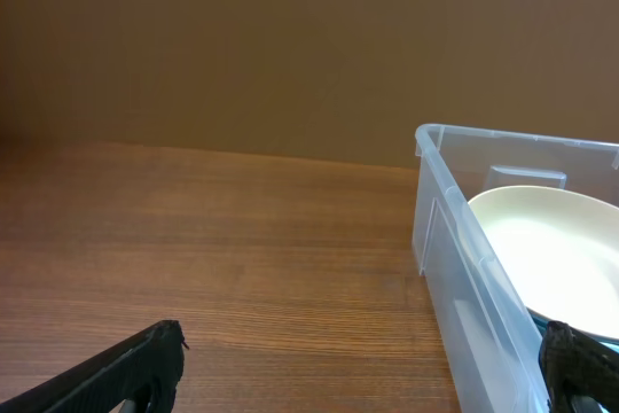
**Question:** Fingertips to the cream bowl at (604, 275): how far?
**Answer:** 35.5 centimetres

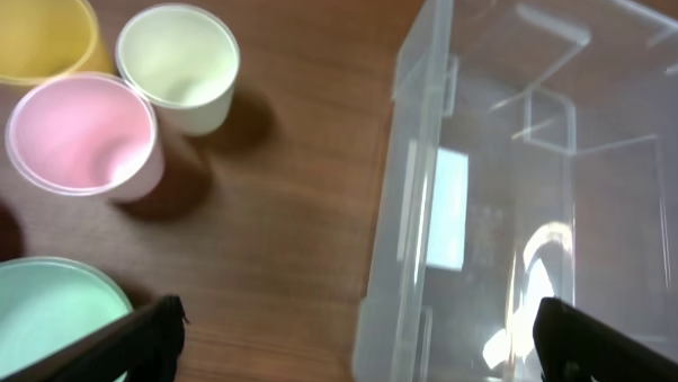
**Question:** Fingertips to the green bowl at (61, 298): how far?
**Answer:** 27.9 centimetres

